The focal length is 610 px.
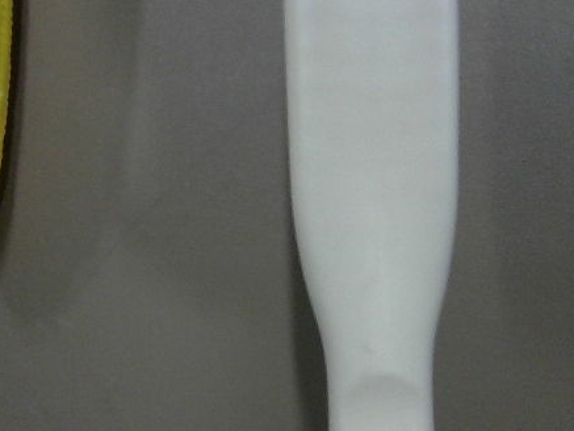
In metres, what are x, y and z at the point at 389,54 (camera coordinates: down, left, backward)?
(-0.030, -0.019, -0.112)

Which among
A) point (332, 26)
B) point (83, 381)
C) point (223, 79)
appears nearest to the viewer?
point (332, 26)

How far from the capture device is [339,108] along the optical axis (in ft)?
0.377

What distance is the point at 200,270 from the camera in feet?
0.814

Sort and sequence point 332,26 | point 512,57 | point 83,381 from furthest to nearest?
point 83,381 → point 512,57 → point 332,26

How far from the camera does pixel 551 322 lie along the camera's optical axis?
0.725 ft

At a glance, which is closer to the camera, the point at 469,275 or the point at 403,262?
the point at 403,262

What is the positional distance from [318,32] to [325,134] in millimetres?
19

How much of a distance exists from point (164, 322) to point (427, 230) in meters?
0.161

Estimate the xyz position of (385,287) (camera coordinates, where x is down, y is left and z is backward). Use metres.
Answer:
(0.014, -0.019, -0.117)

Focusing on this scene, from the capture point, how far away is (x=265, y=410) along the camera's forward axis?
24.6cm

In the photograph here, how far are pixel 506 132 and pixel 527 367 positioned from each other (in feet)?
0.289

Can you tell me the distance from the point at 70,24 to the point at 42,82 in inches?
1.04

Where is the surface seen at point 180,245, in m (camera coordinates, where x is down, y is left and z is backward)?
(0.012, 0.043, -0.249)

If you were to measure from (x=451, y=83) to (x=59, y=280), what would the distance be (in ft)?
0.653

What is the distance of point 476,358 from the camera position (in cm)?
22.7

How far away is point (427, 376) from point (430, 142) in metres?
0.047

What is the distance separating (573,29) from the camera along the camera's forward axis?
212mm

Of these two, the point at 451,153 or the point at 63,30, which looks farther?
the point at 63,30

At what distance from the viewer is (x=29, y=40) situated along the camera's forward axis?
25.6 cm

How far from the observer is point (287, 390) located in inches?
9.61

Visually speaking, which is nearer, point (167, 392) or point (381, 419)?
point (381, 419)

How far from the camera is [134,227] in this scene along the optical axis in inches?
9.93
